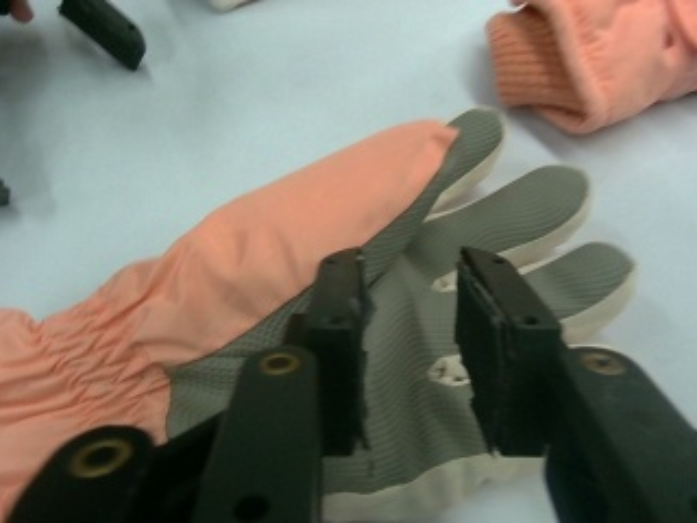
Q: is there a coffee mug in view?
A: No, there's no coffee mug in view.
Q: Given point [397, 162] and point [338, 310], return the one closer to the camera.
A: Point [338, 310]
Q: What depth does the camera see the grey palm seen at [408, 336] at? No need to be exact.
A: Roughly 6 inches
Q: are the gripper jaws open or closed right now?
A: Open
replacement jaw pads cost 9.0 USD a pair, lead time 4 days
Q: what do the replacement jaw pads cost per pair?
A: They cost 9.0 USD a pair.
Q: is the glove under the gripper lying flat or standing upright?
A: It's lying flat on the surface.
